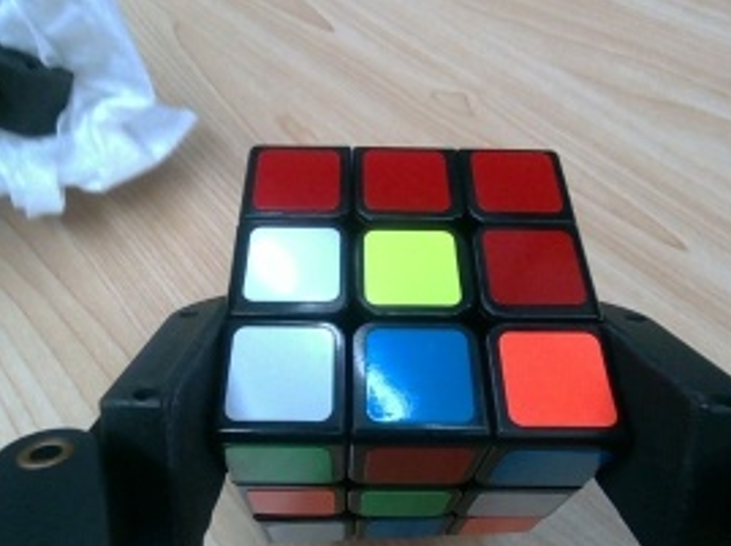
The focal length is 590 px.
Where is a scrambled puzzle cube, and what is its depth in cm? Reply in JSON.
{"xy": [419, 422], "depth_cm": 7.0}
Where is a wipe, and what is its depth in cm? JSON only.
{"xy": [58, 23], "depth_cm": 16.2}
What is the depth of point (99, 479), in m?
0.057
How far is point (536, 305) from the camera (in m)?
0.079
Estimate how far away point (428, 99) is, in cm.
23.8
